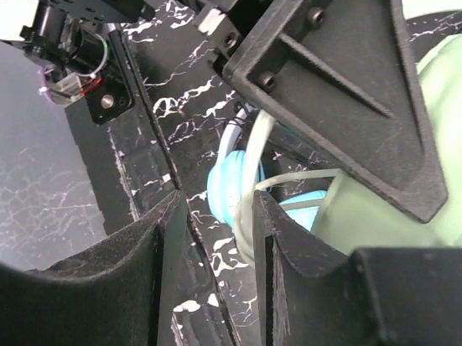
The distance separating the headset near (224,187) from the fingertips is 0.225 metres.
